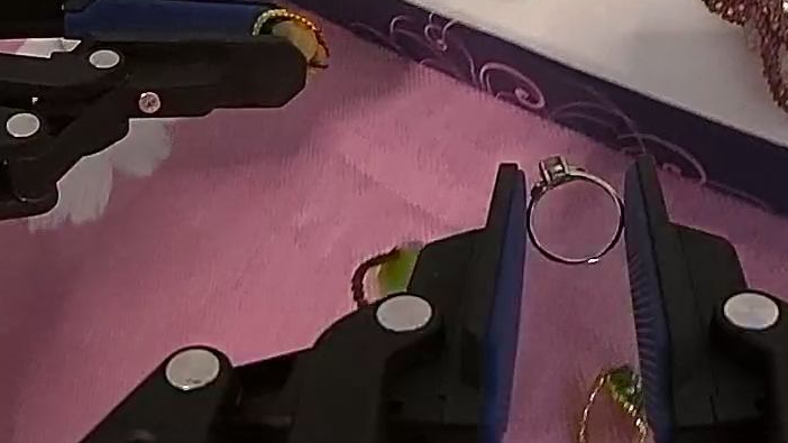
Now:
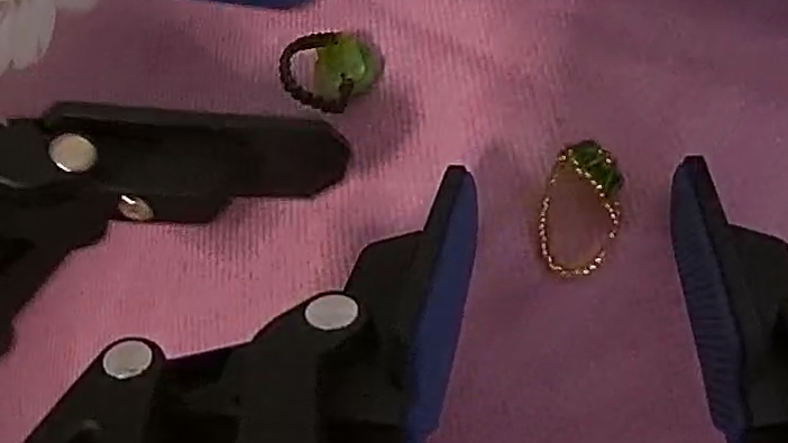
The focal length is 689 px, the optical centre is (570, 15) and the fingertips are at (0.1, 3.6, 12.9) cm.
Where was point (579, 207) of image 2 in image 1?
[613, 419]
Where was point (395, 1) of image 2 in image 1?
[447, 214]
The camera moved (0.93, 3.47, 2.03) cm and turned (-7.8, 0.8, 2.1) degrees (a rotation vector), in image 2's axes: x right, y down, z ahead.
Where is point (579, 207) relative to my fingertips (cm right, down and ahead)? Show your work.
Same point in image 1: (613, 419)
Lens distortion: too large to triangulate
Estimated depth ≈ 12.9 cm
Right of the camera = (x − centre x) × depth ÷ focal length = (579 − 570) × 12.9 ÷ 689 = 0.2 cm
Down from the camera = (y − centre y) × depth ÷ focal length = (207 − 15) × 12.9 ÷ 689 = 3.6 cm
Offset = (right, down, depth) − fingertips = (0.2, 3.6, 12.9) − (0.1, 3.6, 12.9) = (0.1, 0.0, 0.0) cm
If I closed now, would that point be between the fingertips? yes
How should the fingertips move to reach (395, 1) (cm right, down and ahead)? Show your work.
Same point in image 1: (447, 214)
Lens distortion: too large to triangulate
Estimated depth ≈ 16.8 cm
Right of the camera = (x − centre x) × depth ÷ focal length = (395 − 570) × 16.8 ÷ 689 = -4.3 cm
Down from the camera = (y − centre y) × depth ÷ focal length = (1 − 15) × 16.8 ÷ 689 = -0.3 cm
Offset = (right, down, depth) − fingertips = (-4.3, -0.3, 16.8) − (0.1, 3.6, 12.9) = (-4.4, -3.9, 3.9) cm
If I closed now, would that point be between the fingertips? no
